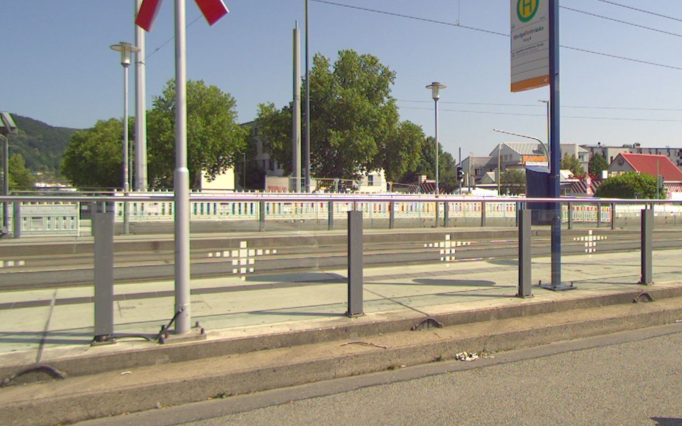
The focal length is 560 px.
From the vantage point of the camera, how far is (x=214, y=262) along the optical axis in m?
9.47

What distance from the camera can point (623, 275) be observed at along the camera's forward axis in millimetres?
6821

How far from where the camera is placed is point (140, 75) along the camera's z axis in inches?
836

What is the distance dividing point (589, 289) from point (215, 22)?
4.70 m

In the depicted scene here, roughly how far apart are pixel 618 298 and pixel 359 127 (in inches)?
2276

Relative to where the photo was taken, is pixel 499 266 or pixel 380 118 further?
pixel 380 118

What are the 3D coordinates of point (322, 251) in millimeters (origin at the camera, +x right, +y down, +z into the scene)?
(-326, 704, 10838)

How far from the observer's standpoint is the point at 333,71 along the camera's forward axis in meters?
67.1

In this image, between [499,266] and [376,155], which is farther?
[376,155]

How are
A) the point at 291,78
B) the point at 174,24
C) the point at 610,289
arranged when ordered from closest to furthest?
1. the point at 174,24
2. the point at 610,289
3. the point at 291,78

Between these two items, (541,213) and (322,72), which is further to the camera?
(322,72)

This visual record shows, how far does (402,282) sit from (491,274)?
52.5 inches

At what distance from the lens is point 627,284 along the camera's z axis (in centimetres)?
626

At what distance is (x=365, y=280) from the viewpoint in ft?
21.6

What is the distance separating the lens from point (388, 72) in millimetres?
68897

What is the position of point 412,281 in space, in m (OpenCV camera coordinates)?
(0.85, 0.77, 6.50)

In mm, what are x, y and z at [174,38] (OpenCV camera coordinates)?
(-1229, -1255, 4297)

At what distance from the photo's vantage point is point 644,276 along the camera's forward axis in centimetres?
662

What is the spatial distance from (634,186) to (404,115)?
114ft

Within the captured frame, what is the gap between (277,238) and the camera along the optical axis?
13.3m

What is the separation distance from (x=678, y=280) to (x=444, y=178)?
4865 centimetres

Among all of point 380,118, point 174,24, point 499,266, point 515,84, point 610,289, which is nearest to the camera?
point 174,24

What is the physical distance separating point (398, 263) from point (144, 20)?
5164mm
